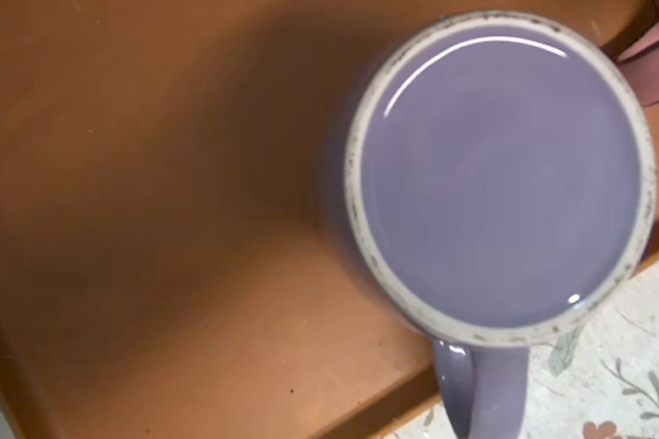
Operator: Does the lavender mug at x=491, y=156 need moving right or left to be centred horizontally in the frame? Format: JSON
Robot: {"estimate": "left"}
Operator: Is the lavender mug less than 10 cm in width? Format: JSON
Robot: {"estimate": true}
